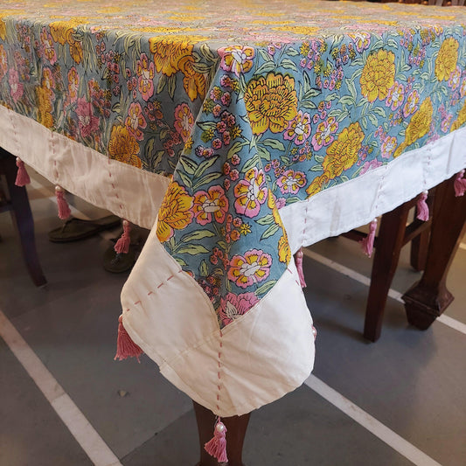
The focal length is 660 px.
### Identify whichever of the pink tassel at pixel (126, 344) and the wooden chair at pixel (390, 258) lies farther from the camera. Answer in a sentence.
Looking at the pink tassel at pixel (126, 344) and the wooden chair at pixel (390, 258), the one further back is the wooden chair.

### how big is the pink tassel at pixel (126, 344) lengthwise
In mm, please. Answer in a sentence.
Physically, the pink tassel at pixel (126, 344) is about 64 mm in length.

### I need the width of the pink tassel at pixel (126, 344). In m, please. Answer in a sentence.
From the image, the width of the pink tassel at pixel (126, 344) is estimated at 0.025 m.

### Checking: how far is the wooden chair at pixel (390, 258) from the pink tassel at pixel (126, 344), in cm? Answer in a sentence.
Between the wooden chair at pixel (390, 258) and the pink tassel at pixel (126, 344), the distance is 75.3 cm.

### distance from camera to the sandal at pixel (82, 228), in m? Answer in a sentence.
The distance between the lens and the sandal at pixel (82, 228) is 2.172 m.

